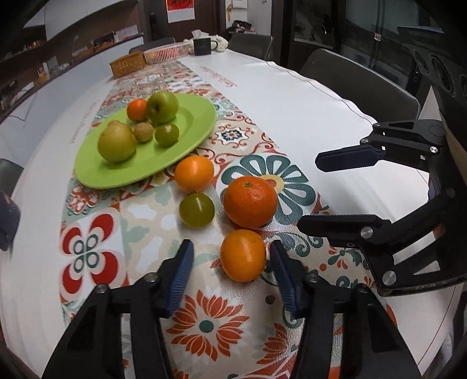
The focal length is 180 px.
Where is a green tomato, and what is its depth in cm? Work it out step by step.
Pixel: (197, 207)
Edge pixels: (184, 198), (209, 222)
Apparent span = √((209 − 184)² + (222 − 198)²) = 35 px
Real span ≈ 2.7 cm
Distance = focal length × real span ÷ apparent span = 180 × 2.7 ÷ 35 = 13.9 cm
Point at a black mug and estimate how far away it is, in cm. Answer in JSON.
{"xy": [201, 45], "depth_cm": 61.4}
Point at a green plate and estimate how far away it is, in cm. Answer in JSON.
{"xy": [195, 120], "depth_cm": 22.4}
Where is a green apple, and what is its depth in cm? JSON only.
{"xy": [163, 104], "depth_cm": 20.8}
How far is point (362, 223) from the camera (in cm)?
7.7
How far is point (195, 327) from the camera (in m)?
0.101
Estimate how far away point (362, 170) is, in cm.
18.9
